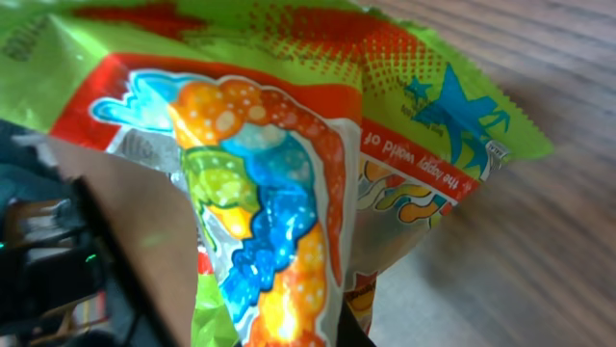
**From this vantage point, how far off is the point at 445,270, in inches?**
Approx. 6.5 inches.

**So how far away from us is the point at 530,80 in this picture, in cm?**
Approx. 13.6 centimeters.

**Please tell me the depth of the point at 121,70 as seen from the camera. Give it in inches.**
Approx. 2.4 inches.

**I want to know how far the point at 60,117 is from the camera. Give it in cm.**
Approx. 6.8 centimeters.

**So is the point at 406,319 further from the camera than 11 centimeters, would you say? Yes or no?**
Yes.

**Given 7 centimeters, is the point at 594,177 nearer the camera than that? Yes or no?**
No.

